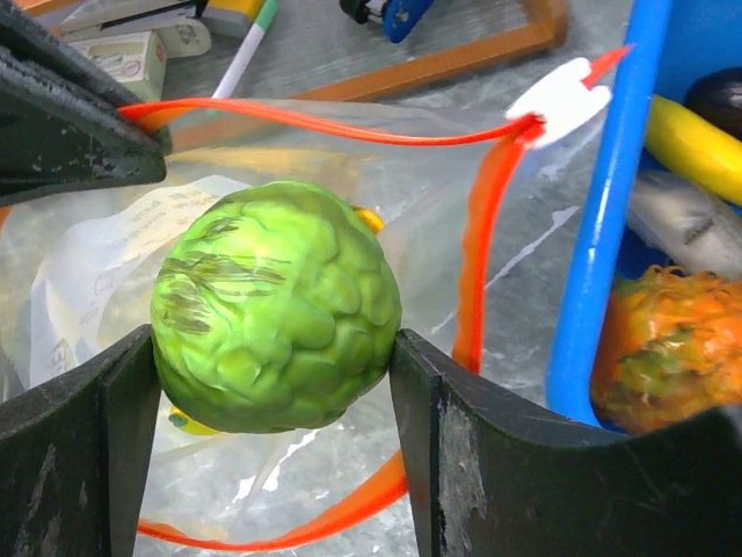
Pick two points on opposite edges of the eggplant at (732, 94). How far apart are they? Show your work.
Actual size ≈ 4.4 cm
Edge pixels: (732, 67), (732, 135)
Apparent size = 135 - 67 = 68 px
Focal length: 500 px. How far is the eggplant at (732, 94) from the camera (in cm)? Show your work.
Depth = focal length * actual size / apparent size = 500 * 4.4 / 68 = 32.4 cm
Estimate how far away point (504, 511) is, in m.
0.07
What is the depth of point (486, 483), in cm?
7.1
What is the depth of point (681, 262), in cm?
30.2
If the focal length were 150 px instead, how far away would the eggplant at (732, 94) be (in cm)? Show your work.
Depth = focal length * actual size / apparent size = 150 * 4.4 / 68 = 9.7 cm
